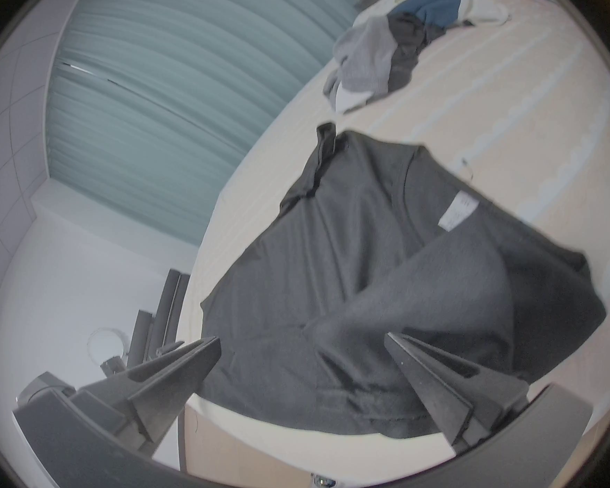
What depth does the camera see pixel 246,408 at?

0.182 m

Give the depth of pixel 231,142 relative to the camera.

1.391 m

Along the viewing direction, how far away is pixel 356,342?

0.122 m

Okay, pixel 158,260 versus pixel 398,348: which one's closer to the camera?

pixel 398,348

